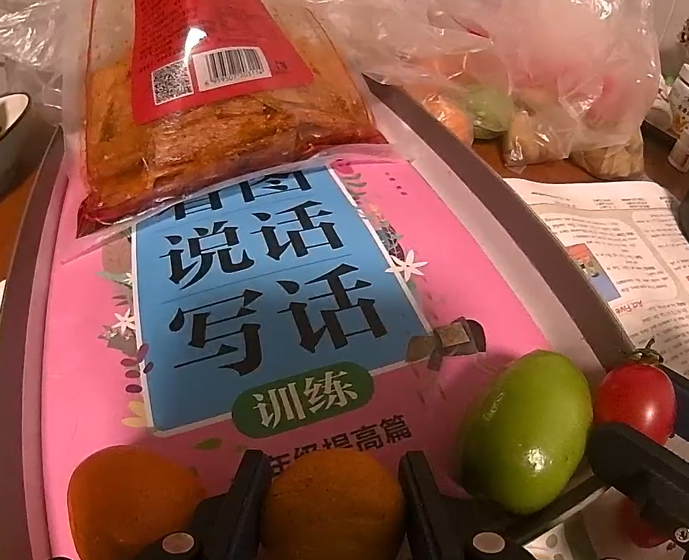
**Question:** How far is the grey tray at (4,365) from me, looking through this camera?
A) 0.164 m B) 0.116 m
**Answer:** B

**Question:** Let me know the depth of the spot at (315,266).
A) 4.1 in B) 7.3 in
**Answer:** B

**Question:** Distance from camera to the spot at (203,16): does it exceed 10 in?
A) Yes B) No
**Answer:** B

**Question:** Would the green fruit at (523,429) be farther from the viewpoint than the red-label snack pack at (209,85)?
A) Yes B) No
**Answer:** B

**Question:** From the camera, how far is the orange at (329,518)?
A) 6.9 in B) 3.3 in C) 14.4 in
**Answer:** B

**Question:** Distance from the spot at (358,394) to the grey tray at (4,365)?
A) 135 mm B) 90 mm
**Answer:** A

